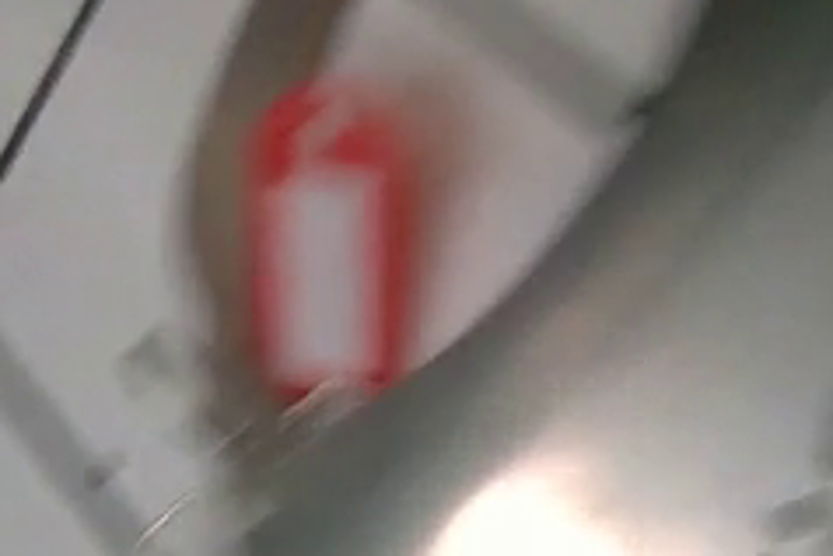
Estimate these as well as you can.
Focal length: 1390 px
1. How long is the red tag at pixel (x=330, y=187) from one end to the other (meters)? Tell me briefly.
0.043m or so.
